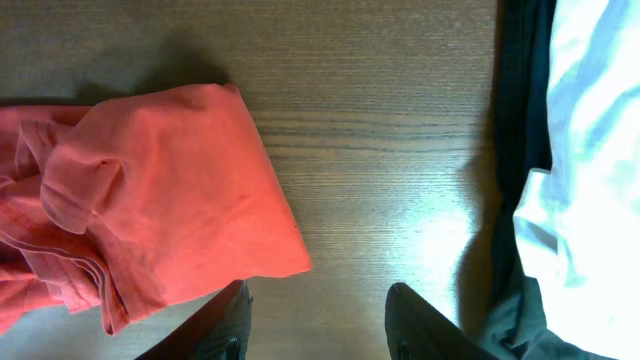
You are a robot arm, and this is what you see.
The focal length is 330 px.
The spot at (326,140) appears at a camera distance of 24.8 cm.
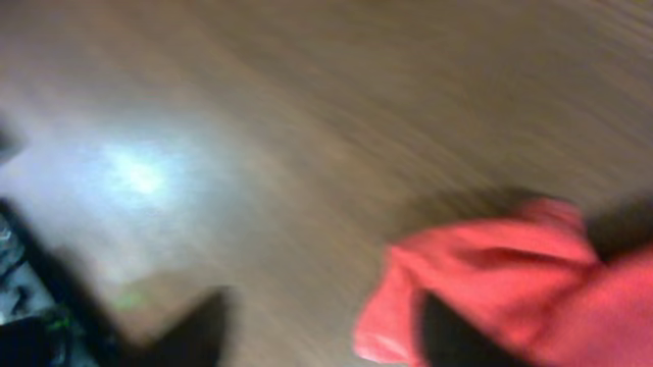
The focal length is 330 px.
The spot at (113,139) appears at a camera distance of 35.0 cm.
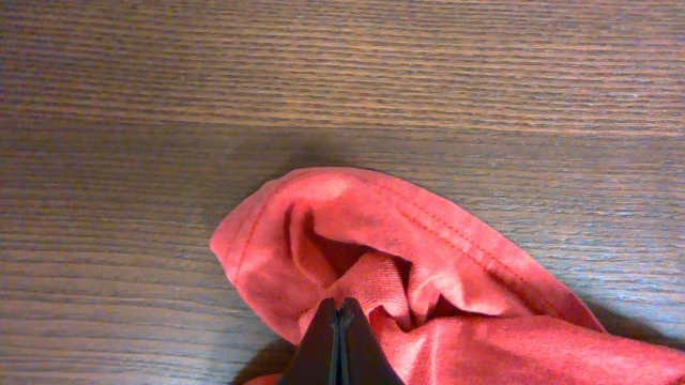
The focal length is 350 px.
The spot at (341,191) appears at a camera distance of 12.5 cm.
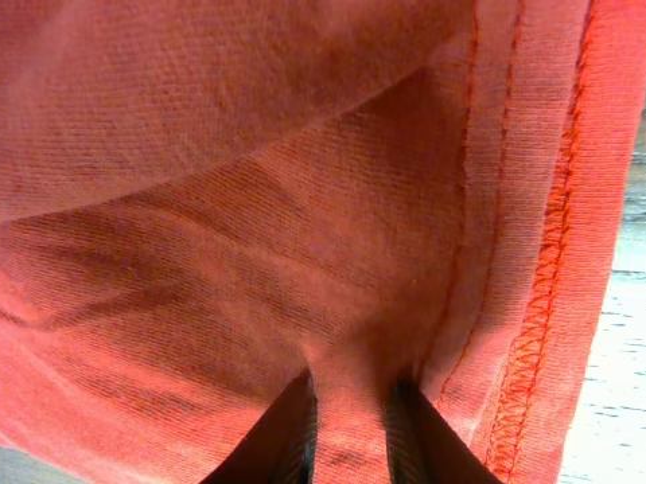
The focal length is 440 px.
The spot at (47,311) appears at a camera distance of 11.7 cm.
